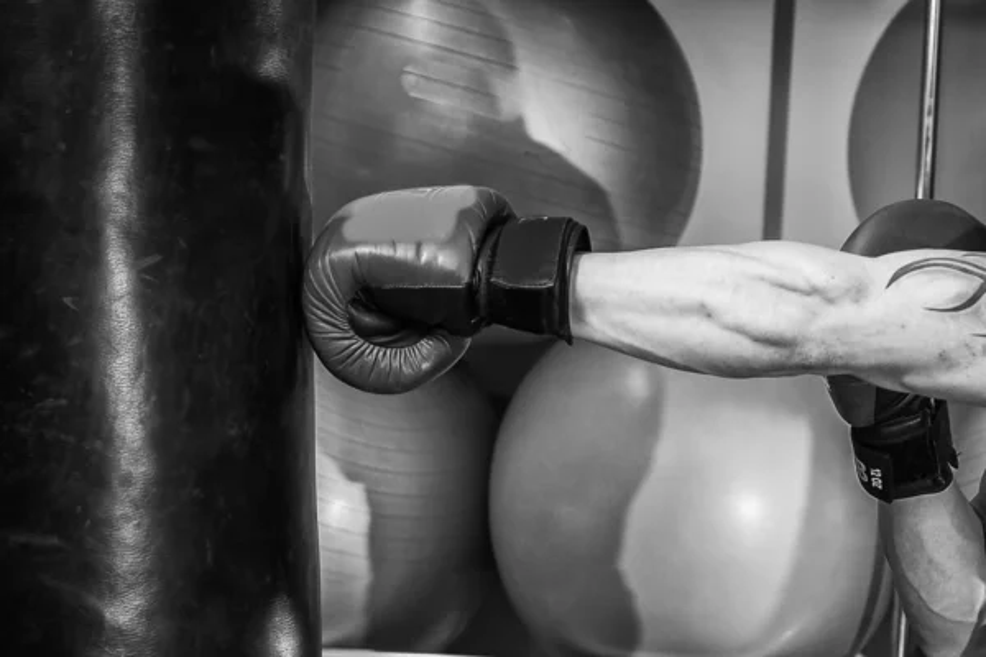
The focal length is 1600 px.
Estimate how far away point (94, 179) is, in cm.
141.9
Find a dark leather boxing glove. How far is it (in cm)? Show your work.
Pixel: (431, 281)
Endpoints: (306, 314), (589, 242)
Apparent span = √((589 - 306)² + (314 - 242)²) = 292 px
Actual span ≈ 27.2 cm
Depth = focal length × actual span / apparent span = 1600 × 27.2 / 292 = 149.0 cm
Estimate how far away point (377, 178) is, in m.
2.324
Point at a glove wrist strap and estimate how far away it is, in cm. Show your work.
Pixel: (531, 275)
Endpoints: (513, 327), (549, 217)
Apparent span = √((549 - 513)² + (327 - 217)²) = 116 px
Actual span ≈ 10.6 cm
Depth = focal length × actual span / apparent span = 1600 × 10.6 / 116 = 146.2 cm
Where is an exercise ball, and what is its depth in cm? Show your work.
Pixel: (401, 511)
Endpoints: (395, 649), (408, 393)
Apparent span = √((408 - 395)² + (649 - 393)²) = 256 px
Actual span ≈ 37.5 cm
Depth = focal length × actual span / apparent span = 1600 × 37.5 / 256 = 234.4 cm
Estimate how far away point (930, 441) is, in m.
2.004
